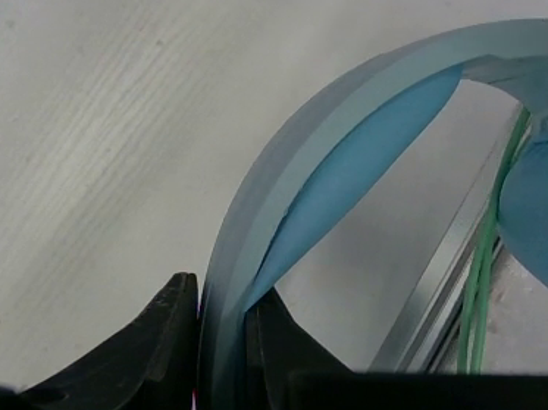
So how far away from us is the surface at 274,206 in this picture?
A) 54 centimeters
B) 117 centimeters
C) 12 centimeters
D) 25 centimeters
C
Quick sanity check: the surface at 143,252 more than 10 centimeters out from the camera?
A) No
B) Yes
B
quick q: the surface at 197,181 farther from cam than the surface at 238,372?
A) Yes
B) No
A
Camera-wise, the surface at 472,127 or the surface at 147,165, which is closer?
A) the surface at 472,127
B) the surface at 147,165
B
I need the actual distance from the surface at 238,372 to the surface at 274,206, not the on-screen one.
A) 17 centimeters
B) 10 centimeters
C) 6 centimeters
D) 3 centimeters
D
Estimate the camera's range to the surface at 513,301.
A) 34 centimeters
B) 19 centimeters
A
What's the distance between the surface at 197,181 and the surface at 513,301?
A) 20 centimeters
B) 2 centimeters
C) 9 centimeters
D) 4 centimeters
A
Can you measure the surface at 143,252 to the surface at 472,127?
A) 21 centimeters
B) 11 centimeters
A
